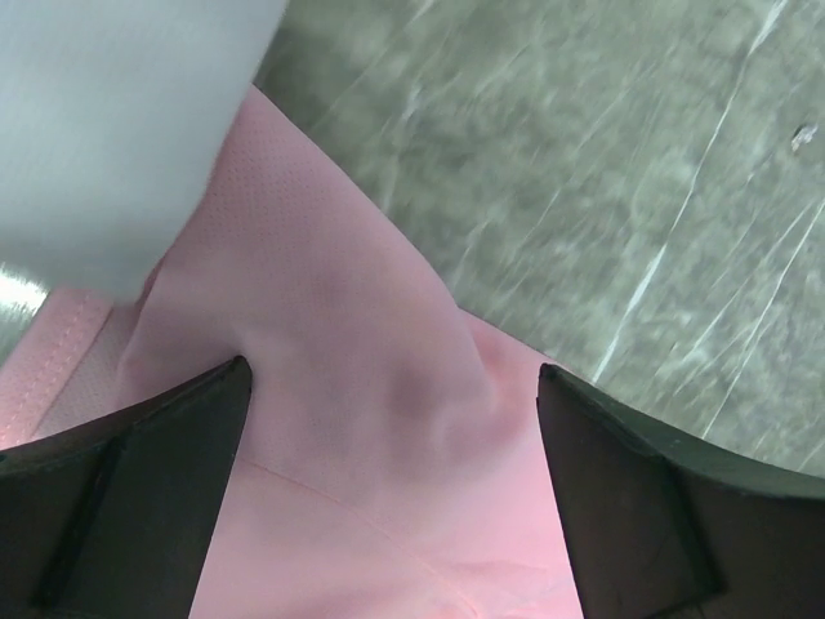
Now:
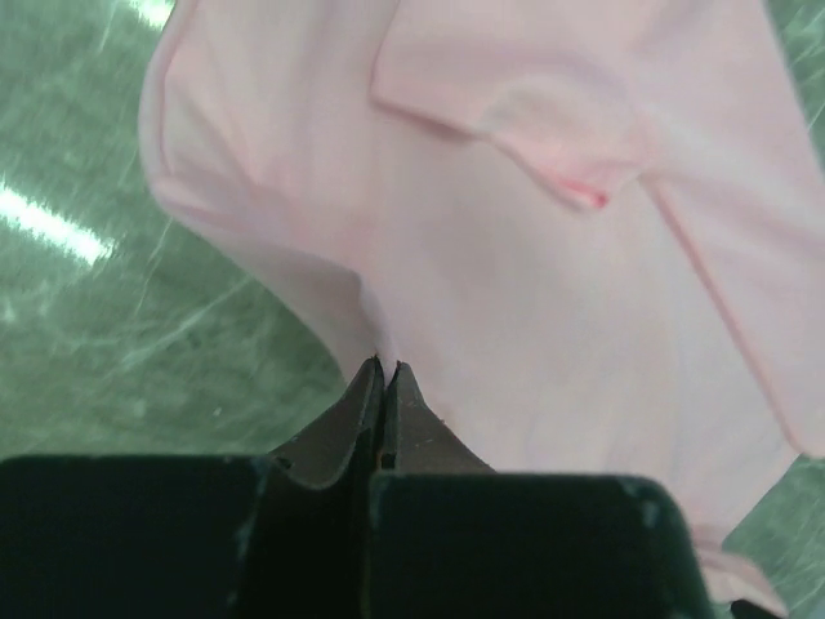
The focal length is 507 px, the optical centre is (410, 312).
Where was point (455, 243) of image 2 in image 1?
out of view
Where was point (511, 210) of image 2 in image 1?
out of view
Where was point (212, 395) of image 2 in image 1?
out of view
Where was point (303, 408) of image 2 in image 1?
out of view
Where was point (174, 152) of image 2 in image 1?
out of view
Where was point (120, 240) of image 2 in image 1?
out of view
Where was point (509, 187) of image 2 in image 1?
out of view
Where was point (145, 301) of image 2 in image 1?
out of view
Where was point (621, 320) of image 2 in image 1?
out of view
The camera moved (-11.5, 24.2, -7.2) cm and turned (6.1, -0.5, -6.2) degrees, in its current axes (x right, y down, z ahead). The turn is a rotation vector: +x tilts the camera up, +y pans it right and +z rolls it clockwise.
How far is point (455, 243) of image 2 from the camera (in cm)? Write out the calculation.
Match in image 1: out of view, so can't triangulate
Depth ≈ 26.8 cm
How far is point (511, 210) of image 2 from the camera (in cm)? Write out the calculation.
Match in image 1: out of view, so can't triangulate
Depth ≈ 27.4 cm
